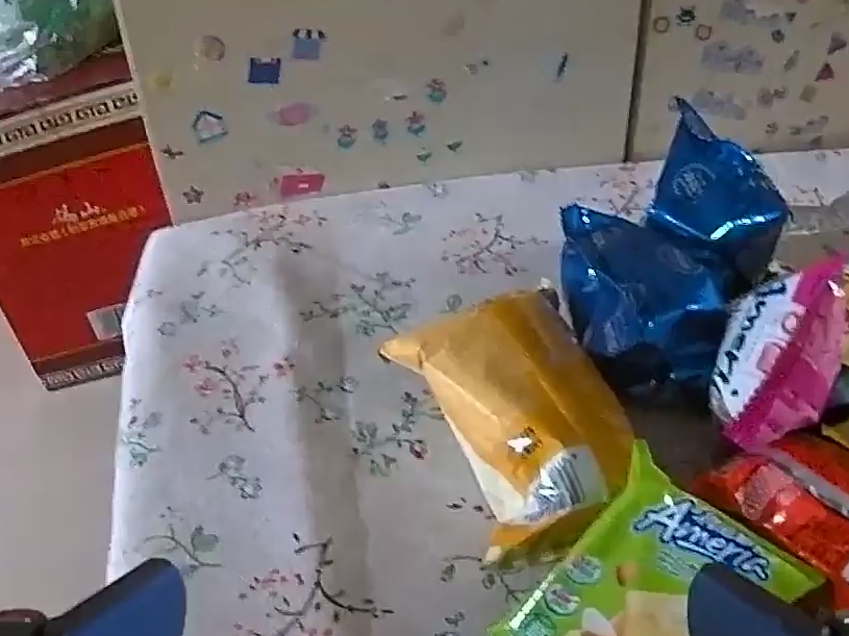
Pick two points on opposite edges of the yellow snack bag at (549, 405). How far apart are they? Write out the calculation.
Physical span ≈ 5.4 cm
Endpoints: (464, 450), (602, 379)
Apparent span = √((602 - 464)² + (450 - 379)²) = 155 px
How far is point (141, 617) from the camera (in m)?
0.119
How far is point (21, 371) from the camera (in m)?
0.730
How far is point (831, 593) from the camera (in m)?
0.192
